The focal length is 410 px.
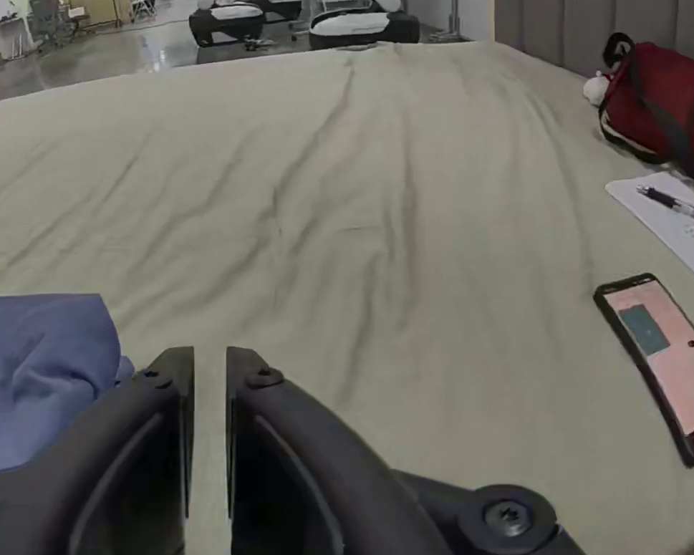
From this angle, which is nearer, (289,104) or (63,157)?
(63,157)

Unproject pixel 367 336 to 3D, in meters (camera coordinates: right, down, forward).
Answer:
(0.015, 0.040, 0.282)

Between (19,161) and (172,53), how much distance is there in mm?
3729

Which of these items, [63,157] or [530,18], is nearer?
[63,157]

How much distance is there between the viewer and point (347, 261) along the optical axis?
0.338 m

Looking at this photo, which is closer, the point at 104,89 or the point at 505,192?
the point at 505,192

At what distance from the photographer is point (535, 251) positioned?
13.80 inches

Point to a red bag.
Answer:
[668, 108]

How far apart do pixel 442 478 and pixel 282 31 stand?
4270 millimetres

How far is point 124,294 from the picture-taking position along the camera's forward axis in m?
0.290

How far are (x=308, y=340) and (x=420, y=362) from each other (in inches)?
2.99

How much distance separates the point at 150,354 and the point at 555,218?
38.1cm

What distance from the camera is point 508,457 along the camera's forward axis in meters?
0.220

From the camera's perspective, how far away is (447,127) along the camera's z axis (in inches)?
21.45

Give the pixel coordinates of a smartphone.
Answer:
(668, 367)

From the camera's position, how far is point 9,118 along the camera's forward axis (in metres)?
0.657

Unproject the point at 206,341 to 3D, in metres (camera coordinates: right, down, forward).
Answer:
(-0.093, 0.046, 0.267)

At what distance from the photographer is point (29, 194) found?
39.6 cm

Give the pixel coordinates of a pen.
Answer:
(682, 207)

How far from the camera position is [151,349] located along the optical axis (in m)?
0.255
